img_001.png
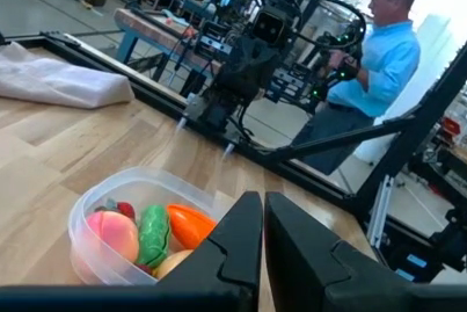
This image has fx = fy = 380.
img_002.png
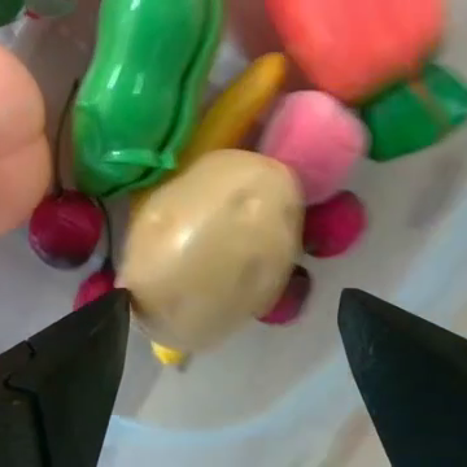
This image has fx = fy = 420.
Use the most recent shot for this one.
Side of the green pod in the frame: left.
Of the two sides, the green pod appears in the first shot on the left.
